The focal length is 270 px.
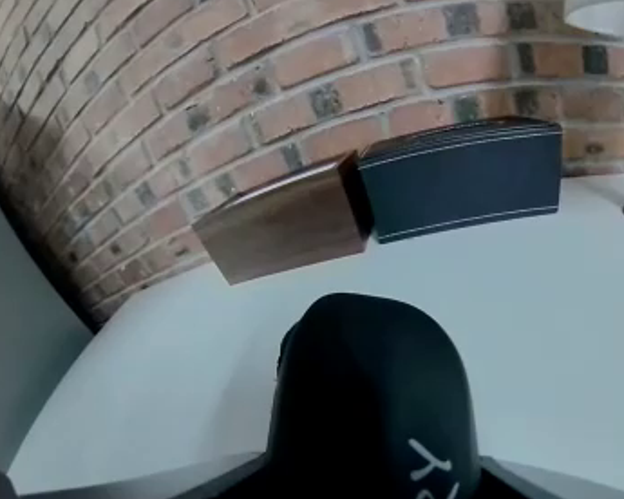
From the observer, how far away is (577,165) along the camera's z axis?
0.297 metres

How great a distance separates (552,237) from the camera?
0.672 feet

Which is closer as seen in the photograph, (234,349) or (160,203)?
(234,349)

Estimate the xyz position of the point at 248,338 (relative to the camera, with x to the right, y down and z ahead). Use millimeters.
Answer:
(-65, 85, 264)

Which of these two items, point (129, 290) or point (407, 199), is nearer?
point (407, 199)

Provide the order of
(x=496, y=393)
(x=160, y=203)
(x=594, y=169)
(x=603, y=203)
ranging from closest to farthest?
(x=496, y=393) < (x=603, y=203) < (x=594, y=169) < (x=160, y=203)

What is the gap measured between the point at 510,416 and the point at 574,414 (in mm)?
35

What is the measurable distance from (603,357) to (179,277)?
652 millimetres

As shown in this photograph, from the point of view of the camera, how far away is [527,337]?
0.131 metres

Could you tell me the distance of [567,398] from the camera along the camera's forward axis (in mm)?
87

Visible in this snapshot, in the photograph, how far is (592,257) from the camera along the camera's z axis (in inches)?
6.36

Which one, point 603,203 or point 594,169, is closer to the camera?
point 603,203

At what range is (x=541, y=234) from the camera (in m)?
0.216

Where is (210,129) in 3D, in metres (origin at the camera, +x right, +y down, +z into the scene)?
(-0.160, -0.189, 0.436)

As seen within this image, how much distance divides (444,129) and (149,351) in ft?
1.584

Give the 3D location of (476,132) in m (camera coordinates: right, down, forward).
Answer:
(0.151, -0.123, 0.237)

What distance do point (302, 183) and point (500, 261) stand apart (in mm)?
210

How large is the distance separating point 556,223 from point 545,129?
0.098 m

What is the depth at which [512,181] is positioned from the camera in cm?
23.7

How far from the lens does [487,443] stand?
0.090m

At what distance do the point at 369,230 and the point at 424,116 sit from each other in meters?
0.176

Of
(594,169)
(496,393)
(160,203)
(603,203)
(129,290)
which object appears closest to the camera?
(496,393)

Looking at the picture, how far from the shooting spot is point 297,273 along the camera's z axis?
33.8 cm
